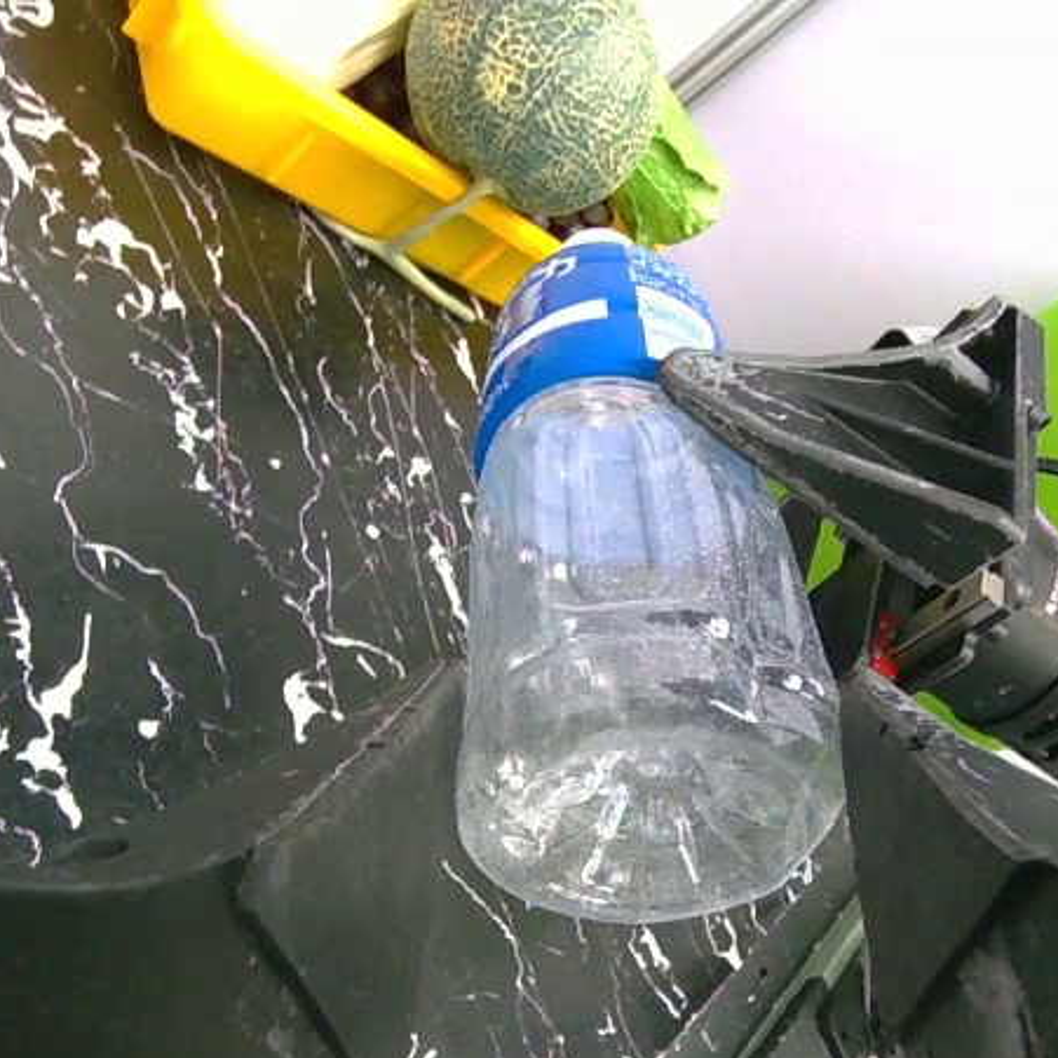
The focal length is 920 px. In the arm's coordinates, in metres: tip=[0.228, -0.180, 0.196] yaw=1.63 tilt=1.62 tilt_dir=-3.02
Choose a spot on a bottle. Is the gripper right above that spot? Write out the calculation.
Bottle: pixel (650, 763)
Where the gripper would land: (646, 690)
Error right in the image ~ -0.006 m
Error up in the image ~ -0.020 m
Image right, in the arm's axes = (cos(yaw), sin(yaw)) = (cos(1.63), sin(1.63)) = (-0.059, 0.998)
Image up, in the arm's axes = (-sin(yaw), cos(yaw)) = (-0.998, -0.059)
Move = error right * image right + error up * image up = -0.006 * (-0.059, 0.998) + (-0.020) * (-0.998, -0.059) = (0.020, -0.005) m
New position = tip + move = (0.228, -0.180) + (0.020, -0.005) = (0.248, -0.185) m
Length of the move = sqrt(0.020**2 + (-0.005)**2) = 0.021 m
Lined up (within 0.02 m)? 0.021 >= 0.02, so no
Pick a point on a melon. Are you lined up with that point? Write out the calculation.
Melon: pixel (531, 92)
Where the gripper would land: (646, 690)
Error right in the image ~ -0.025 m
Error up in the image ~ 0.331 m
Image right, in the arm's axes = (cos(yaw), sin(yaw)) = (cos(1.63), sin(1.63)) = (-0.059, 0.998)
Image up, in the arm's axes = (-sin(yaw), cos(yaw)) = (-0.998, -0.059)
Move = error right * image right + error up * image up = -0.025 * (-0.059, 0.998) + 0.331 * (-0.998, -0.059) = (-0.329, -0.044) m
New position = tip + move = (0.228, -0.180) + (-0.329, -0.044) = (-0.101, -0.224) m
Length of the move = sqrt((-0.329)**2 + (-0.044)**2) = 0.332 m
Lined up (within 0.02 m)? 0.332 >= 0.02, so no
